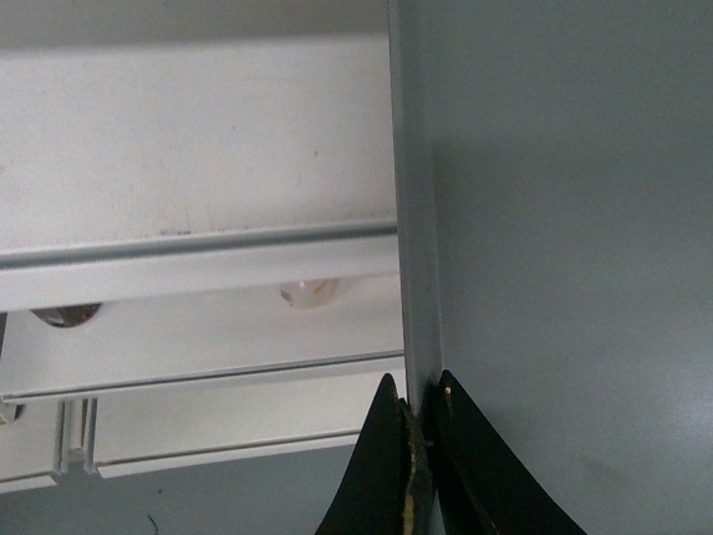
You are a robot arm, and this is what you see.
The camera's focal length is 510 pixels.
> Verify: pixel (91, 182) has smaller depth from the camera than pixel (648, 355). Yes or no?
No
> Verify: pixel (461, 228) has smaller depth from the camera than pixel (50, 387). Yes or no?
Yes
> Verify: pixel (591, 448) has smaller depth from the camera than pixel (161, 243). Yes or no?
Yes
> I want to know how far pixel (515, 255) is from the camera. (Unit: meters) No need to be exact.
About 0.11 m
